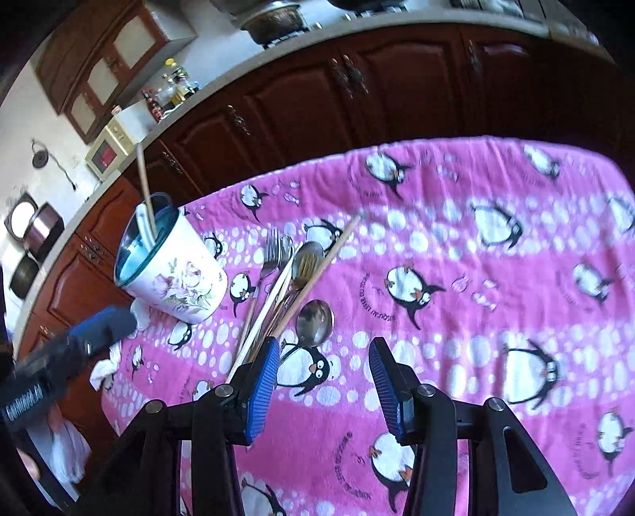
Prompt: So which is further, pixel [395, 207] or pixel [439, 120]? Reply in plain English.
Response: Pixel [439, 120] is the more distant one.

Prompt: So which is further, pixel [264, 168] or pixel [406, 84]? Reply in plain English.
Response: Pixel [264, 168] is the more distant one.

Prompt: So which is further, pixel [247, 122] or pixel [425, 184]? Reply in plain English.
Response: Pixel [247, 122] is the more distant one.

